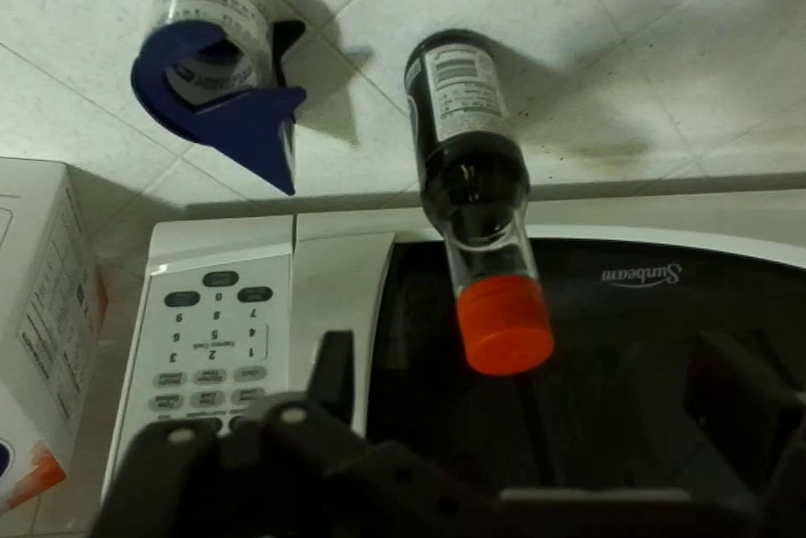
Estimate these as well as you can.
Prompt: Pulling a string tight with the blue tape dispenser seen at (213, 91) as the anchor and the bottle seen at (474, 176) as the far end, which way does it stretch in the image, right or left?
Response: Right.

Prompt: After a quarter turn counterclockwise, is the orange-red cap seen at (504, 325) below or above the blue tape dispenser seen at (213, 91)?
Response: Above.

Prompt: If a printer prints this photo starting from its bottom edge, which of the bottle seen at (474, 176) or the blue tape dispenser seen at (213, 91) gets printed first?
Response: The bottle.

